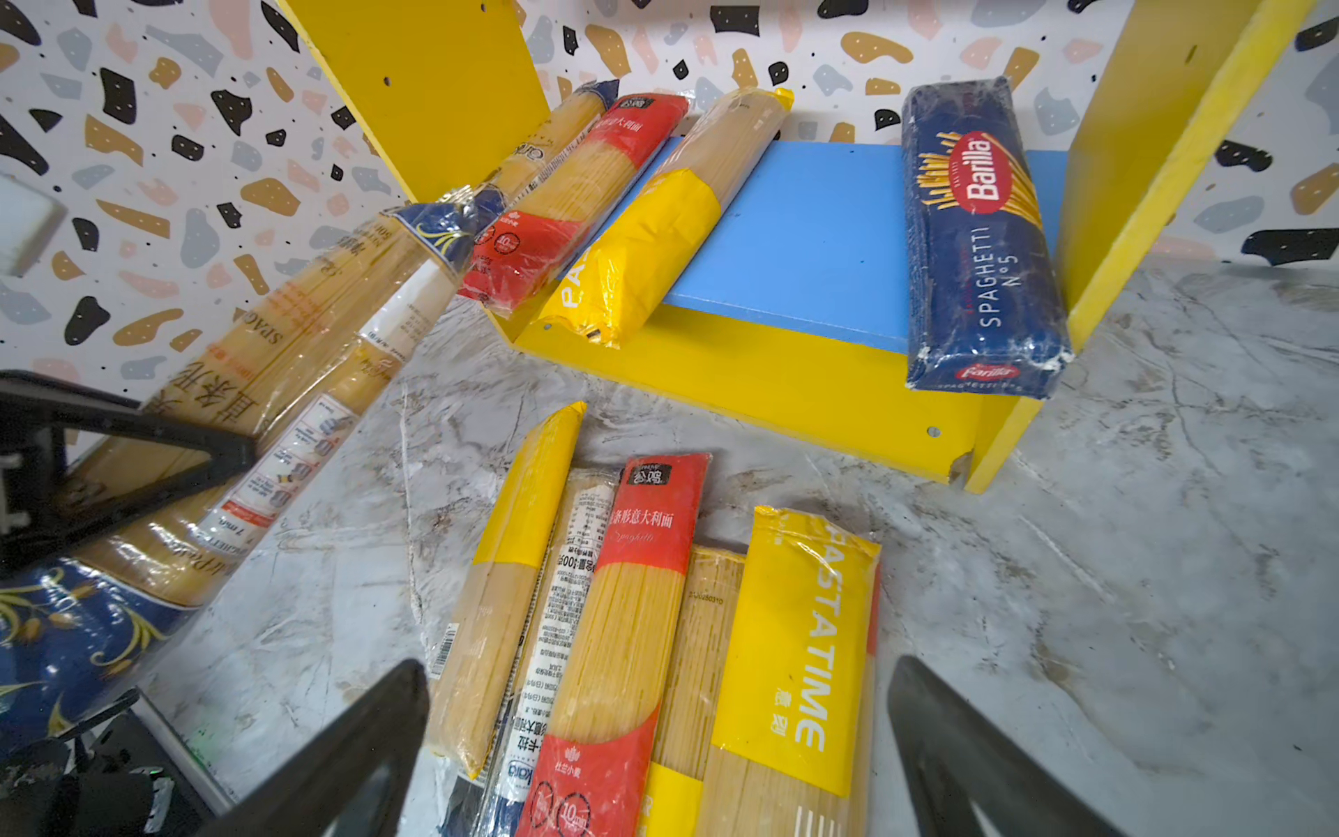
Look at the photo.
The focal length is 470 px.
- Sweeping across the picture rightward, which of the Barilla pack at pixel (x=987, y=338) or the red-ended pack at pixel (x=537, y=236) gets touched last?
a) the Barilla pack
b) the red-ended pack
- a
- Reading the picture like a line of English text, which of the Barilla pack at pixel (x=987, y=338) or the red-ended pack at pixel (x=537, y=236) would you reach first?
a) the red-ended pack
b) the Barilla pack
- a
